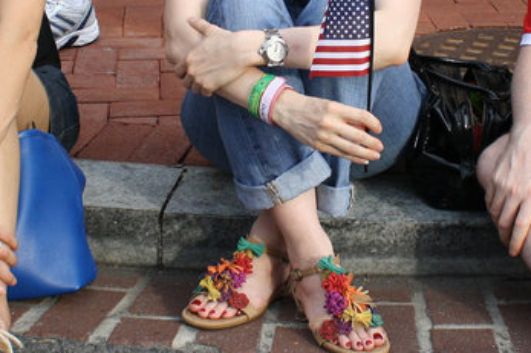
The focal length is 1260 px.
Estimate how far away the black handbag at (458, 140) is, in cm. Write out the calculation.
Edges: (461, 60), (454, 211)
Actual span ≈ 35.8 cm
Span in the image = √((461 - 454)² + (211 - 60)²) = 151 px
Distance from the camera = focal length · actual span / span in the image = 1260 · 35.8 / 151 = 298.7 cm
